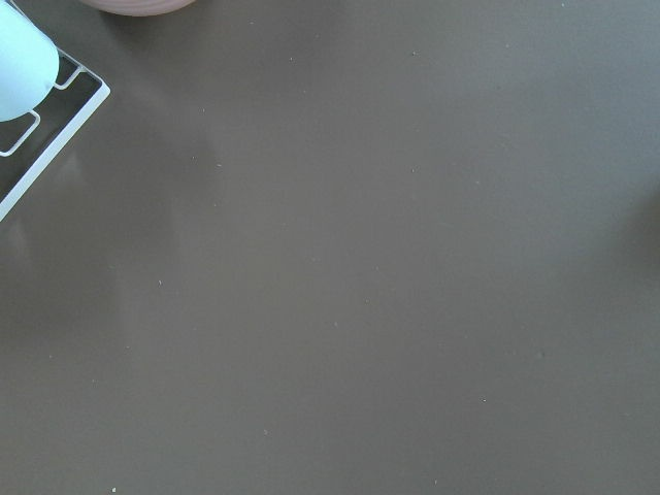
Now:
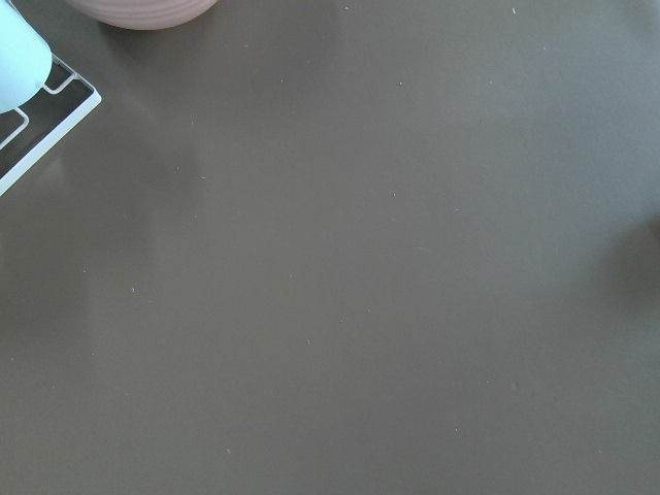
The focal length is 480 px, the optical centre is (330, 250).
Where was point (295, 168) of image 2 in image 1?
[311, 150]
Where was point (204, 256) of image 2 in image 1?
[227, 245]
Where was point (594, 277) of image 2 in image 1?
[618, 243]
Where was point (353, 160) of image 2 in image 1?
[369, 137]
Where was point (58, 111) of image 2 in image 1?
[67, 107]
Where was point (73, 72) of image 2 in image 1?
[79, 65]
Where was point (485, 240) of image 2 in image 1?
[506, 212]
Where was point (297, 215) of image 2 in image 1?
[316, 197]
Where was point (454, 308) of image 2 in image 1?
[478, 282]
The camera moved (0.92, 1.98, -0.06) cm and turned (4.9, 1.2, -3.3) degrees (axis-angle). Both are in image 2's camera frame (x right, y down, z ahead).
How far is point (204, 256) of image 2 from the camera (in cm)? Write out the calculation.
In image 1: (227, 245)
Lens distortion: small
Corrected for the turn = (227, 245) rotated by (-4.9, -1.2, 3.3) degrees = (215, 280)
Parallax in y = 280 - 256 = 24 px
Pixels from centre = 280 - 250 = 30 px
Depth = (focal length * move down - pixels from centre * move ahead) / parallax = (480 * 1.98 - 30 * (-0.06)) / 24 = (950.4 - (-1.8)) / 24 = 952.2 / 24 = 39.7 cm
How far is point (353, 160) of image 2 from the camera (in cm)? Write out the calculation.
In image 1: (369, 137)
Lens distortion: small
Corrected for the turn = (369, 137) rotated by (-4.9, -1.2, 3.3) degrees = (364, 182)
Parallax in y = 182 - 160 = 22 px
Pixels from centre = 182 - 250 = -68 px
Depth = (focal length * move down - pixels from centre * move ahead) / parallax = (480 * 1.98 - (-68) * (-0.06)) / 22 = (950.4 - 4.08) / 22 = 946.32 / 22 = 43.0 cm
